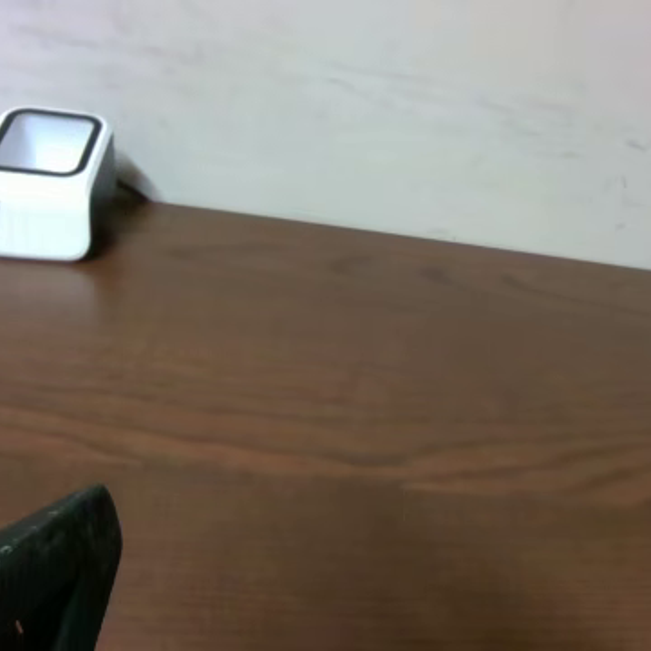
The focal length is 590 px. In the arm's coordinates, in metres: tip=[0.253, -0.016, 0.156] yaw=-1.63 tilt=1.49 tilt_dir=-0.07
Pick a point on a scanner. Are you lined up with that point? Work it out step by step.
Scanner: pixel (35, 187)
Spot straight below the gripper: below the picture
Offset right in the picture ≈ -0.263 m
Offset up in the picture ≈ 0.344 m
Picture right, in the arm's axes = (cos(yaw), sin(yaw)) = (cos(-1.63), sin(-1.63)) = (-0.059, -0.998)
Picture up, in the arm's axes = (-sin(yaw), cos(yaw)) = (0.998, -0.059)
Move = offset right × picture right + offset up × picture up = -0.263 × (-0.059, -0.998) + 0.344 × (0.998, -0.059) = (0.359, 0.242) m
New position = tip + move = (0.253, -0.016) + (0.359, 0.242) = (0.612, 0.226) m
Distance to move = √(0.359² + 0.242²) = 0.433 m
Lined up (within 0.02 m)? 0.433 ≥ 0.02, so no
